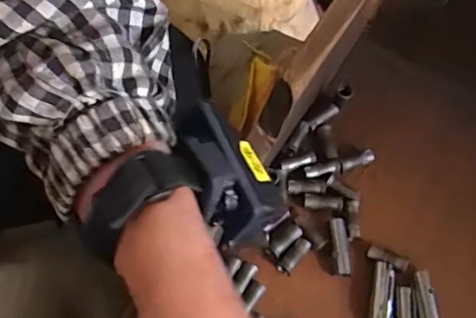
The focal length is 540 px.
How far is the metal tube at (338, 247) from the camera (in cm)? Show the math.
Edge pixels: (339, 217), (343, 277)
Actual span ≈ 3.9 cm
Apparent span = √((343 − 339)² + (277 − 217)²) = 60 px
Depth = focal length × actual span ÷ apparent span = 540 × 3.9 ÷ 60 = 35.1 cm
